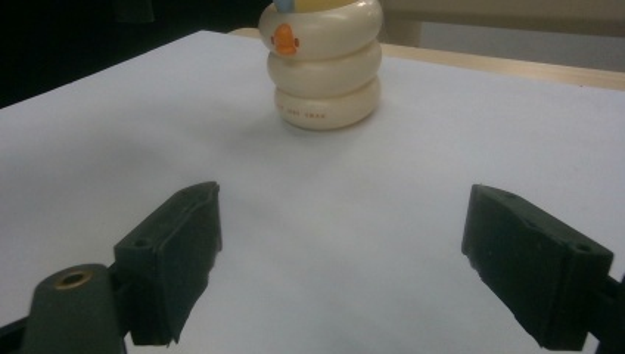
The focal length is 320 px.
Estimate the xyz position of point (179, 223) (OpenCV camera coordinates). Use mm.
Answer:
(-30, 10, 72)

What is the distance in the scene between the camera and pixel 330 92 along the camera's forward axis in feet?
0.875

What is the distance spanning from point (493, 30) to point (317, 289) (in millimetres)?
1640

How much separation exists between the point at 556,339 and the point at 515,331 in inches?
3.87

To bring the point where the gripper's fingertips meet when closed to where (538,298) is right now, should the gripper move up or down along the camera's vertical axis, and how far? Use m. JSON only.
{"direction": "down", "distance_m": 0.021}

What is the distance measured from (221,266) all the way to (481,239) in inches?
6.01

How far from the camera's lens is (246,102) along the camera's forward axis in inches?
14.15

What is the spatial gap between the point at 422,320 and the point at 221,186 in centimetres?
17.1

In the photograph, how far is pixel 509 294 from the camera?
0.081 m

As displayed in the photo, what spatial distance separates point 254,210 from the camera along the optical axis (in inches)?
9.06

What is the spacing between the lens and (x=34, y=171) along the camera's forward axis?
0.978 ft

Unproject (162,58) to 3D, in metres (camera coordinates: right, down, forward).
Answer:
(-0.235, -0.186, 0.502)

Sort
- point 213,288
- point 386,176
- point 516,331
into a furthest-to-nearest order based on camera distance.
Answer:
1. point 386,176
2. point 213,288
3. point 516,331

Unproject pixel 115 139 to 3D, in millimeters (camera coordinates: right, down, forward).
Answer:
(-202, -38, 328)

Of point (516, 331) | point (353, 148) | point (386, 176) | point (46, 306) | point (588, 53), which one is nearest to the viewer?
point (46, 306)

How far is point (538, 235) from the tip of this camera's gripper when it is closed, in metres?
0.059

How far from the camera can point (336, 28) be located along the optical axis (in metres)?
0.236

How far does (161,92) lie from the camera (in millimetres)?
403

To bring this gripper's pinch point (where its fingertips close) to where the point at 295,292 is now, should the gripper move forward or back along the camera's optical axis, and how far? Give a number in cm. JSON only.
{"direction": "forward", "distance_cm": 6.6}

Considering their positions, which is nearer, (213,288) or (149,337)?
(149,337)

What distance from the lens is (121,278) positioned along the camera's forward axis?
6.3cm

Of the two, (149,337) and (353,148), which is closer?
(149,337)

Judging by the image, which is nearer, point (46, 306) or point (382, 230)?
point (46, 306)

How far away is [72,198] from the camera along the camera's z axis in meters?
0.262

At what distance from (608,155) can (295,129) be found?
24.4 centimetres

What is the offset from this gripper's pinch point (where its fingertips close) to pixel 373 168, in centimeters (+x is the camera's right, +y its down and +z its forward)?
(3.9, -1.3, 13.7)

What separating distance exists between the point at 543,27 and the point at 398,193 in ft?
5.025
